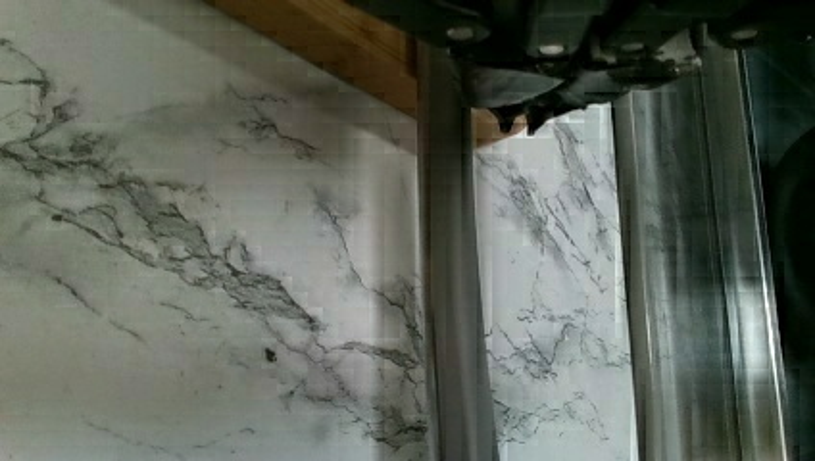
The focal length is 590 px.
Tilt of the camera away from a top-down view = 41 degrees
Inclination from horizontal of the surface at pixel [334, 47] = 85 degrees
